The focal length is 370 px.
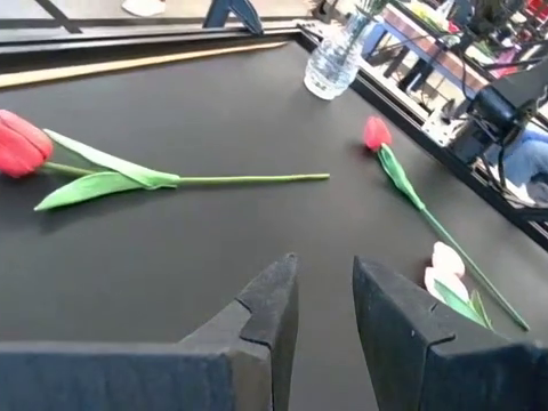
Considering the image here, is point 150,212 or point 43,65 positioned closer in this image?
point 150,212

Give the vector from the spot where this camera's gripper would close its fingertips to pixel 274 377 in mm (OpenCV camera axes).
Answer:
(-16, 9, -46)

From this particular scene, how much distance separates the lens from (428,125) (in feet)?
2.174

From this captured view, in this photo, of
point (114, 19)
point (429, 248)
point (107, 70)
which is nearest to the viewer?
point (107, 70)

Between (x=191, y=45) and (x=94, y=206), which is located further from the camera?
(x=191, y=45)

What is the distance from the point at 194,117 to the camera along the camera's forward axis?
1.296 feet

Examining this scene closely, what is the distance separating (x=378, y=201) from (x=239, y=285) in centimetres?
23.9

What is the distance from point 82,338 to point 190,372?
0.212 metres

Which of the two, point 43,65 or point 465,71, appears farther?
point 465,71

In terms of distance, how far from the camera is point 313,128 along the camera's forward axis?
1.631 feet

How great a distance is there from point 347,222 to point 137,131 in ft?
0.738

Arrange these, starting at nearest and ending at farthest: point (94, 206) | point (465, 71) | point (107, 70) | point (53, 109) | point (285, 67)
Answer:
point (94, 206)
point (53, 109)
point (107, 70)
point (285, 67)
point (465, 71)

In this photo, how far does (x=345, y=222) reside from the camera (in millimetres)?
392

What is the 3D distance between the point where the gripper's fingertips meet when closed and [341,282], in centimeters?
23.3

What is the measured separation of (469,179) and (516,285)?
0.681 ft

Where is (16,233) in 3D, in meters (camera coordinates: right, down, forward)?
(-0.158, 0.017, 0.235)

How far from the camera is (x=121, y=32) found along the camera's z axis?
40.6 centimetres

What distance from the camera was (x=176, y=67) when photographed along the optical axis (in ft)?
1.445

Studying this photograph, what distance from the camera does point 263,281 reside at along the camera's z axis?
8.5 centimetres

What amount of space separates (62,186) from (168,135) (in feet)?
0.375

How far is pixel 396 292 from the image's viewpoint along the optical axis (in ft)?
0.253

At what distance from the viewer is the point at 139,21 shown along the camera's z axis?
7.523ft

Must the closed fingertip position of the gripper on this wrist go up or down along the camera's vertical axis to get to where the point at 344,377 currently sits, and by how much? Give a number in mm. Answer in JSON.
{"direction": "down", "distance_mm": 107}

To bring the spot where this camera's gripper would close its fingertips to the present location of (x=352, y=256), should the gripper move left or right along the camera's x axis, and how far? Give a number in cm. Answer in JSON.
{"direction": "right", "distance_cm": 6.1}

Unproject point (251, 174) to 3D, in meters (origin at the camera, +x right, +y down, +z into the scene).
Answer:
(-0.022, -0.031, 0.374)

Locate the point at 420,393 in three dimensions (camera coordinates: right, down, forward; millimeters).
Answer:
(26, 33, 63)

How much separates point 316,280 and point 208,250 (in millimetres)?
98
